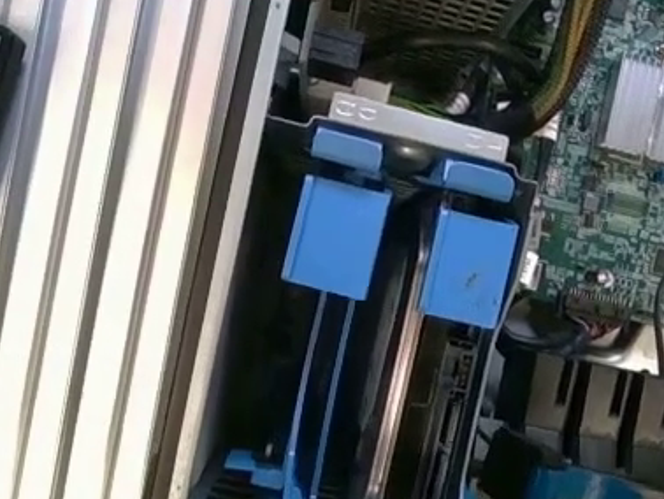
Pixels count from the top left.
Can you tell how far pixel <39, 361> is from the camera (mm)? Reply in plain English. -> Pixel <39, 361> lies at roughly 325 mm from the camera.
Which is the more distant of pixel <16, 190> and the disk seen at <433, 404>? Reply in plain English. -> Of pixel <16, 190> and the disk seen at <433, 404>, the one farther from the camera is pixel <16, 190>.
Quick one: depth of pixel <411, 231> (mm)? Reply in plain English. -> The depth at pixel <411, 231> is 189 mm.
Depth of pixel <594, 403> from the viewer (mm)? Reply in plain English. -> Pixel <594, 403> sits 232 mm from the camera.
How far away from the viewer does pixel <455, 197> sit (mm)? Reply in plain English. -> From the viewpoint of this photo, pixel <455, 197> is 176 mm away.
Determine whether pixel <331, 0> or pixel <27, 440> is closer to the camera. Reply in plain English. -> Of the two, pixel <331, 0> and pixel <27, 440>, the one nearest the camera is pixel <331, 0>.
